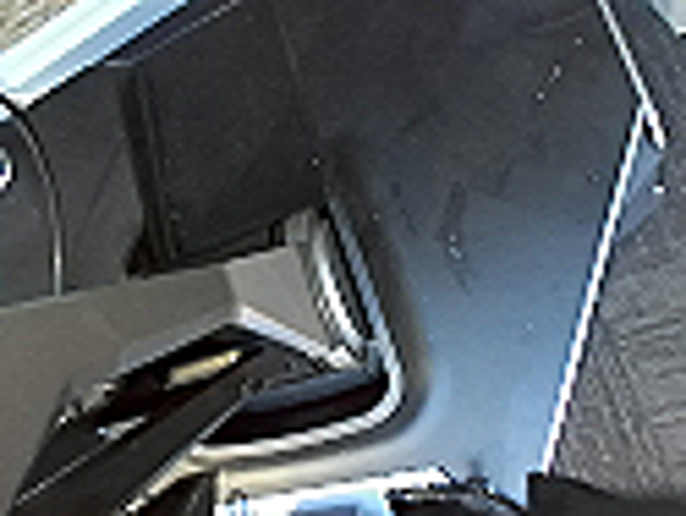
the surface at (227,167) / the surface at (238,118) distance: 5.2 cm
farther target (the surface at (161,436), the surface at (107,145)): the surface at (107,145)
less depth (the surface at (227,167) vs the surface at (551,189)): the surface at (551,189)
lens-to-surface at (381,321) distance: 38.0 cm
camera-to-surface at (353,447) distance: 40.0 cm
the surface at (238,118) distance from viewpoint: 47.8 cm
